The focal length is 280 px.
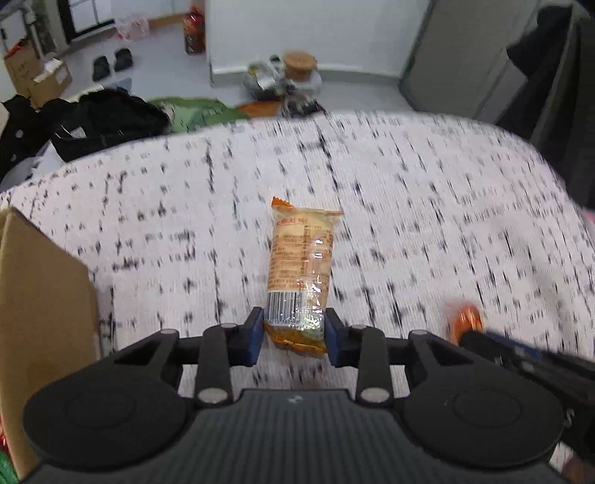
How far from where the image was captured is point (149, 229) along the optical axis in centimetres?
19.1

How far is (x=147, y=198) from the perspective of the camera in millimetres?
199

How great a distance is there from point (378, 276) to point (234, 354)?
0.125m

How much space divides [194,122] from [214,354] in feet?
3.277

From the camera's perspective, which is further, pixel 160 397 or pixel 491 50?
pixel 491 50

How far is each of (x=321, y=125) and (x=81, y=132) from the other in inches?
28.27

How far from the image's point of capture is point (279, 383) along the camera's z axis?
15.3 centimetres

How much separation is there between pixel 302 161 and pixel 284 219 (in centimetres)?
8.0

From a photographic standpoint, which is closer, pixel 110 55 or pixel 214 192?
pixel 214 192

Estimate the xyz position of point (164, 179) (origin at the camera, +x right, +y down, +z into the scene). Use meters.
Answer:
(-0.107, -0.057, 0.206)

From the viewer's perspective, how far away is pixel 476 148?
253 mm

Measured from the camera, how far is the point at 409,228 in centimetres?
20.6

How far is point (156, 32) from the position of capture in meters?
1.329

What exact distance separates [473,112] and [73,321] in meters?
1.189

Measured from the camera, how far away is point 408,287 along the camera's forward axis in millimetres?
185

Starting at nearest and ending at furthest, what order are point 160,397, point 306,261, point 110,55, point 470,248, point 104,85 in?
point 160,397 < point 306,261 < point 470,248 < point 104,85 < point 110,55

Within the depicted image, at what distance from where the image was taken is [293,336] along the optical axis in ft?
0.460

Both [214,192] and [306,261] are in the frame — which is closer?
[306,261]

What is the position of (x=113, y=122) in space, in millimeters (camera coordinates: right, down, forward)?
(-547, -382, 645)

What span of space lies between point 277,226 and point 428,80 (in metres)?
1.250

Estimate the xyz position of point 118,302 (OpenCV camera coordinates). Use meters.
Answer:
(-0.125, 0.039, 0.165)

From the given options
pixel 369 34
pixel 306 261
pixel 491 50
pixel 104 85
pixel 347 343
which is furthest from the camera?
pixel 104 85

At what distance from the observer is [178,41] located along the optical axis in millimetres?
1230
